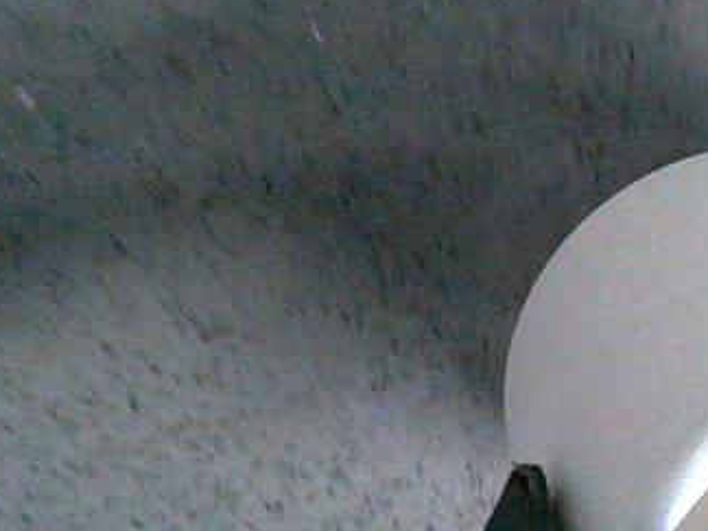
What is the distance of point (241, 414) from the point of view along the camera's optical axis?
7.66 inches

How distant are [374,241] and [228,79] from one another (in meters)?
0.045

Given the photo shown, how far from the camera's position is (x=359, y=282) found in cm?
18.9

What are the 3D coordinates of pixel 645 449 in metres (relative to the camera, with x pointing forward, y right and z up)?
(0.073, 0.025, -0.016)

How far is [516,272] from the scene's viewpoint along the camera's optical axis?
184mm

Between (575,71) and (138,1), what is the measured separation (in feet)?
0.298

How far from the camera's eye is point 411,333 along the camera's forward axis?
189mm

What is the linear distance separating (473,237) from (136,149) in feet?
0.239

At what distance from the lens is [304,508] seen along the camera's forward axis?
0.644ft

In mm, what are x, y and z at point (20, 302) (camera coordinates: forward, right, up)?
(198, -71, -8)

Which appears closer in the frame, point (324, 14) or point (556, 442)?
point (556, 442)

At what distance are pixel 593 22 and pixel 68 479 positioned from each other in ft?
0.493

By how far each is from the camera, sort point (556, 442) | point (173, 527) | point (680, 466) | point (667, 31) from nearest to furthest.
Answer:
1. point (680, 466)
2. point (556, 442)
3. point (667, 31)
4. point (173, 527)

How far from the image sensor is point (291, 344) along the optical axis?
0.192m

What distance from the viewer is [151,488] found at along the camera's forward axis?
199 millimetres

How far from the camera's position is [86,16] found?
0.191 metres

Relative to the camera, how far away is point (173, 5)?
18.8 centimetres

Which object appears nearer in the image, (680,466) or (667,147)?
(680,466)

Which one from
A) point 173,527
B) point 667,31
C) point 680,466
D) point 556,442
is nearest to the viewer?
point 680,466

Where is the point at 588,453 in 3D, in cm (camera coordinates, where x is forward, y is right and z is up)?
(8.5, 2.4, -1.9)

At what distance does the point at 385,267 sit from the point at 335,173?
0.073ft

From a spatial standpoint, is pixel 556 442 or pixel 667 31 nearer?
pixel 556 442

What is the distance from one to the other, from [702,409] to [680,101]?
0.124 m
